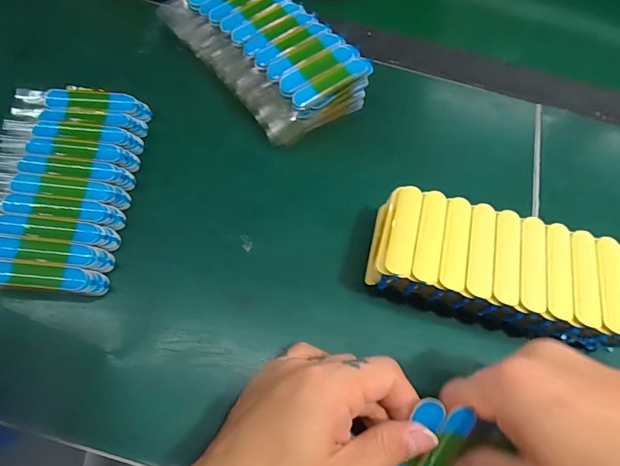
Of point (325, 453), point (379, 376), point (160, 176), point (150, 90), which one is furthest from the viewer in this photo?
point (150, 90)

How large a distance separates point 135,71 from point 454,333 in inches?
12.48

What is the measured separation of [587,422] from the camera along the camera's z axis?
158mm

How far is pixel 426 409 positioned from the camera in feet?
0.63

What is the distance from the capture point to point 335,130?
34.6 cm

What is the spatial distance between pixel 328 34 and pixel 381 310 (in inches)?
8.27

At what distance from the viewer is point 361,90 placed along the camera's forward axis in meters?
0.34

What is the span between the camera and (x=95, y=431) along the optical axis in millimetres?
227

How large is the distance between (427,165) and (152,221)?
218 mm

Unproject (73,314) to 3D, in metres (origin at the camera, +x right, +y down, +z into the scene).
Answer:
(-0.145, 0.050, 0.243)

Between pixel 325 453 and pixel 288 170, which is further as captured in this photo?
pixel 288 170

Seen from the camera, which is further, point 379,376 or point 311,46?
point 311,46

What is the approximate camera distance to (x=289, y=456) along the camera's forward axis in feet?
0.55

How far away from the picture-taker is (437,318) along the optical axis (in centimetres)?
26.9

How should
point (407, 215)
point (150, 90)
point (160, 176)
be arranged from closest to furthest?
point (407, 215)
point (160, 176)
point (150, 90)

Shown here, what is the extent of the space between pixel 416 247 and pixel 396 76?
200 mm

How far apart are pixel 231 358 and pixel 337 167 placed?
16.7cm

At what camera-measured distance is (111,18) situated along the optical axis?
360 millimetres

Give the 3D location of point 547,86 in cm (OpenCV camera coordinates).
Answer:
(21.3, -13.0, 39.2)

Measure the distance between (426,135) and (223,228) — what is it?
19.1 centimetres

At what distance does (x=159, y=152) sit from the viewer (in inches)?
12.15

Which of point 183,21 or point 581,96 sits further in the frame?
point 581,96

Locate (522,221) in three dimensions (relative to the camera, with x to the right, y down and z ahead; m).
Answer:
(0.130, -0.006, 0.261)
